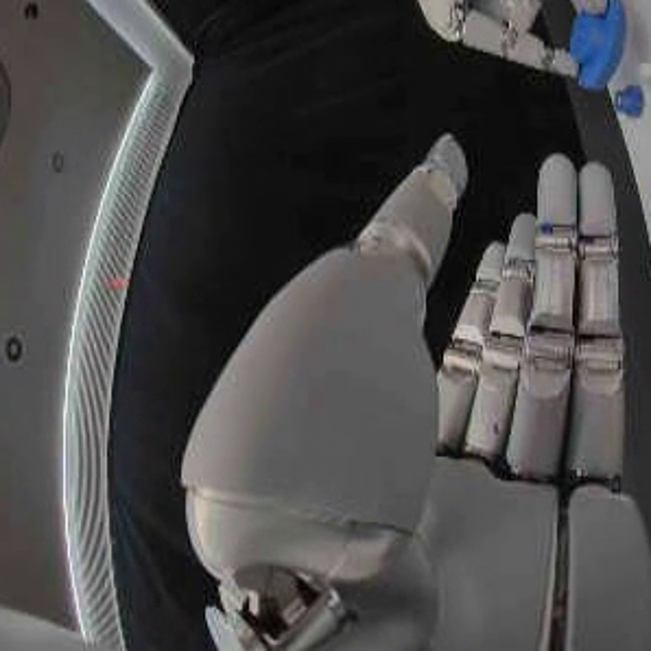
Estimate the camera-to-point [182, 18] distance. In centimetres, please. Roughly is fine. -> Estimated at 131 centimetres.
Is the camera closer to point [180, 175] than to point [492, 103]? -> No.
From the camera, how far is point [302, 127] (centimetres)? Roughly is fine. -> It's 96 centimetres away.
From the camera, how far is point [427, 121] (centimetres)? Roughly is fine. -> Estimated at 72 centimetres.
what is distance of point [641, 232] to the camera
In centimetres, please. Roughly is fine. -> Close to 14 centimetres.
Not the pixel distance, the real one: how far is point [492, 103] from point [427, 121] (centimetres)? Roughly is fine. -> Best guess: 20 centimetres.
